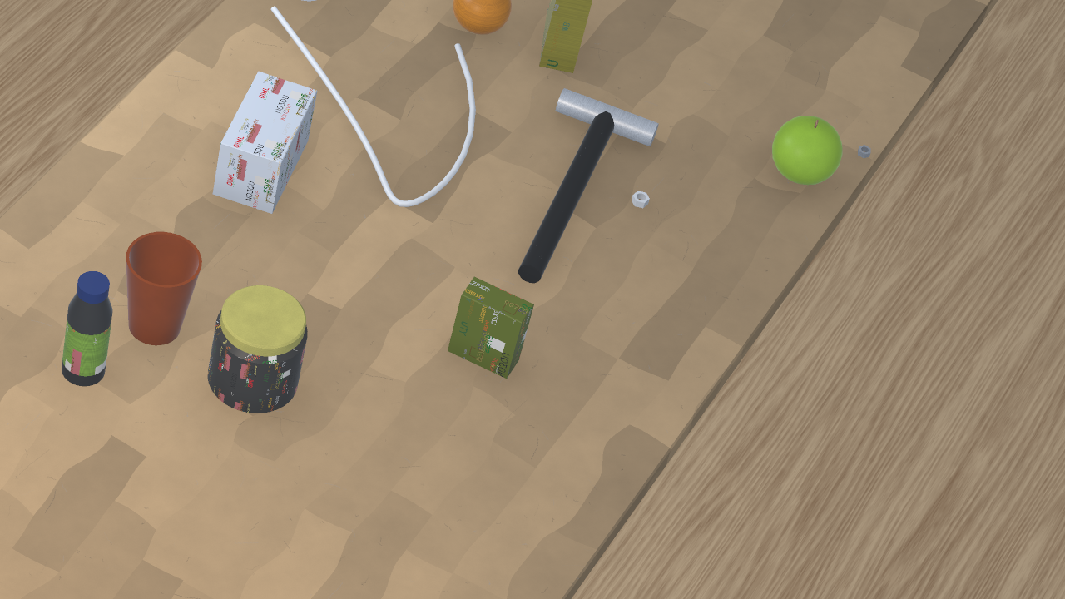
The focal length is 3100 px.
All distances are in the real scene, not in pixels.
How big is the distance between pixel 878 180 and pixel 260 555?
5.382ft

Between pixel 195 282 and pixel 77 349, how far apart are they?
0.437ft

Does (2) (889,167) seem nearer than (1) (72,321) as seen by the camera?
No

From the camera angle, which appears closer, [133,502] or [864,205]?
[133,502]

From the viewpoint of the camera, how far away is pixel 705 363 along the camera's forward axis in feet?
10.383

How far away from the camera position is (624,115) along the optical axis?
335.6 centimetres

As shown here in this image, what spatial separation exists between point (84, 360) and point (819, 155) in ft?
2.776

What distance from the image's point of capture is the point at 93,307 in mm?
2920

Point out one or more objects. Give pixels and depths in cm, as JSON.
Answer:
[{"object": "bottle", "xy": [87, 330], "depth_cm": 293.4}, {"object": "box", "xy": [490, 327], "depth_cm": 306.2}]

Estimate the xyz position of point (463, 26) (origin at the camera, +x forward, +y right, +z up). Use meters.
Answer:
(3.422, -0.077, 0.302)

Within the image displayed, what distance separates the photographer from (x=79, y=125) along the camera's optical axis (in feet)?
13.418

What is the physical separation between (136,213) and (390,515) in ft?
1.471

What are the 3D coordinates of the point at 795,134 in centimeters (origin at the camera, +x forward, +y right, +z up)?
(332.9, 28.3, 17.7)

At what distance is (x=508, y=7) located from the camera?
11.205ft

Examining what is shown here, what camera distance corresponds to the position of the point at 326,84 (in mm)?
3335

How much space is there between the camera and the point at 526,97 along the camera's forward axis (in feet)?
11.106

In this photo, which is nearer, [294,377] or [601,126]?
[294,377]

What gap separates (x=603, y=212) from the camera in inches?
129.39
